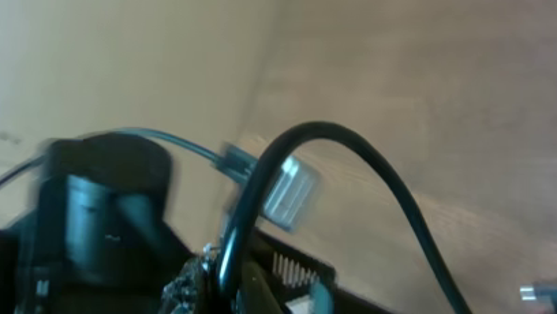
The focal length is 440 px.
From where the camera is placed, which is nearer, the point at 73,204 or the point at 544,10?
the point at 73,204

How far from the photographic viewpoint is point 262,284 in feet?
0.268

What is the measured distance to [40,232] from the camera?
0.203 meters

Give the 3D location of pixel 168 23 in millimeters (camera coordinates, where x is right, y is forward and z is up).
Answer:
(-229, 884, 276)

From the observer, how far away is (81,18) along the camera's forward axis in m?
0.799

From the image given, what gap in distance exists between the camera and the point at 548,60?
1.604ft

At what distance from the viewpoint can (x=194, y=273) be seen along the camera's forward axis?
8.5 centimetres

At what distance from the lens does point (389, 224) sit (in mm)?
600

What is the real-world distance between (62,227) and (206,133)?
0.773 metres

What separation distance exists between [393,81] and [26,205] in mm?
698

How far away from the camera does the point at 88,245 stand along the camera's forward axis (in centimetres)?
20.8

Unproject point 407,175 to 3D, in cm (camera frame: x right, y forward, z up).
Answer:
(16.5, 59.9, -2.2)

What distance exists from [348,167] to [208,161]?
1.306 ft

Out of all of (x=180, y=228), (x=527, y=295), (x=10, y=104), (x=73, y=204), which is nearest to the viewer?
(x=73, y=204)

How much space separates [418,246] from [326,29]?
463mm

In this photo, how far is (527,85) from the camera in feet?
1.645

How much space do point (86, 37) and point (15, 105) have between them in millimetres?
185

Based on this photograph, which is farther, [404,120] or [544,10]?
[404,120]

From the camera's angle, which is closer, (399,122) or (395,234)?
(395,234)

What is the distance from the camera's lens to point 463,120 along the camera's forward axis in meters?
0.553

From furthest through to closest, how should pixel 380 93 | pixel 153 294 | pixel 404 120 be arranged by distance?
pixel 380 93 > pixel 404 120 > pixel 153 294

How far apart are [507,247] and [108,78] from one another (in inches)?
28.33

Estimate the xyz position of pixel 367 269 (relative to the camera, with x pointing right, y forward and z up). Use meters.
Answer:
(0.115, 0.609, -0.146)
